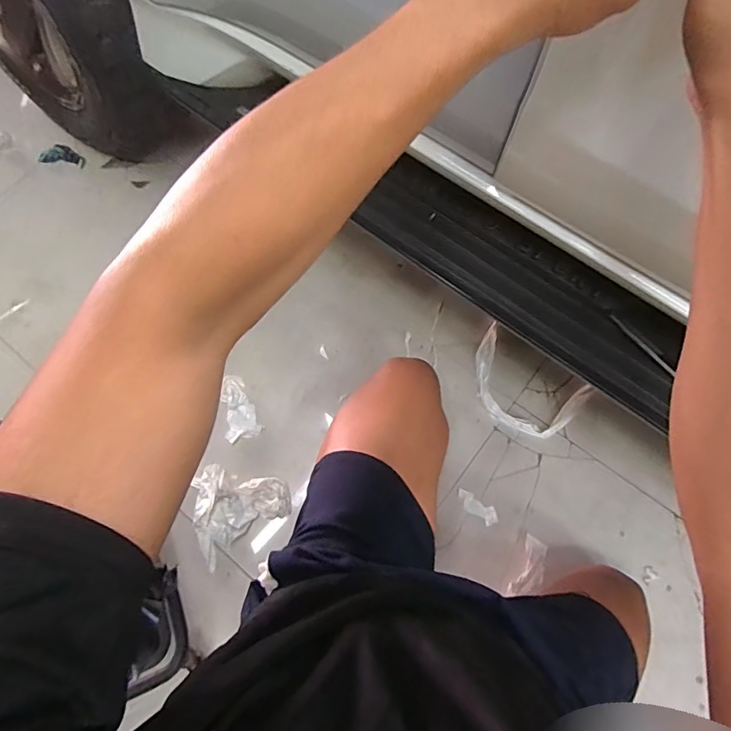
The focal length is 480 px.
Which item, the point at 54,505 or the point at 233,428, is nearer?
the point at 54,505

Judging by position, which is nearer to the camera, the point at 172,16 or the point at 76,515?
the point at 76,515

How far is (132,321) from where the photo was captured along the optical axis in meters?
0.20

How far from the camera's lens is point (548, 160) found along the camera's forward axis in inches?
22.03

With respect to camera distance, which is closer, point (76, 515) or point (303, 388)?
point (76, 515)

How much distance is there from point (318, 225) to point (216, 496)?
0.79m

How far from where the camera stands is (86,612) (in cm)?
17.1

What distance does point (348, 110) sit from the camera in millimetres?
236

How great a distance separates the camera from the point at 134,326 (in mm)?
203

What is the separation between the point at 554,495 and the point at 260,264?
2.993 ft

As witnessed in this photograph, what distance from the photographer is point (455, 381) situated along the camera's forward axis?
1043mm

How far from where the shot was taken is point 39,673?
0.514ft

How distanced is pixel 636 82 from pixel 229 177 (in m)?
0.35

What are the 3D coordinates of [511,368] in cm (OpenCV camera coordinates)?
(32.2, 0.8, 105.0)

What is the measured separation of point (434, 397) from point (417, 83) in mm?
548

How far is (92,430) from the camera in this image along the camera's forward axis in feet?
0.61

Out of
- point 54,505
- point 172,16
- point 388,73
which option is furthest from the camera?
point 172,16

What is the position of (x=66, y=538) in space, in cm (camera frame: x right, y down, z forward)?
(-10.8, 6.3, 17.2)

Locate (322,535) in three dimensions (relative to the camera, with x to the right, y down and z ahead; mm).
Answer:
(-53, 209, 585)

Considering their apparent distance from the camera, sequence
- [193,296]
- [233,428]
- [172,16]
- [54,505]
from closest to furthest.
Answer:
[54,505], [193,296], [172,16], [233,428]

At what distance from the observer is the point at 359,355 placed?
1.06m

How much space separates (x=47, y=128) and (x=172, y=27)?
80.4 cm

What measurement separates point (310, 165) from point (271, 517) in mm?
803
